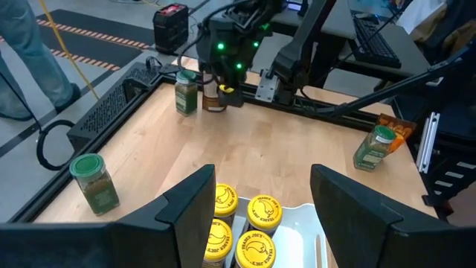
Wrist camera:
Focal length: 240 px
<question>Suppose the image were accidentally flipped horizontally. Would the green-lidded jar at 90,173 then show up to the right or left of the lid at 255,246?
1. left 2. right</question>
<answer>2</answer>
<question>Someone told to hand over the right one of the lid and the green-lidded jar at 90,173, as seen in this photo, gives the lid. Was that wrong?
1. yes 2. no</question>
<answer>2</answer>
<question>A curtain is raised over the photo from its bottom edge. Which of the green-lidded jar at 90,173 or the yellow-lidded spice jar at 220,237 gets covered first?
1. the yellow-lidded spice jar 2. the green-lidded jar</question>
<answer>1</answer>
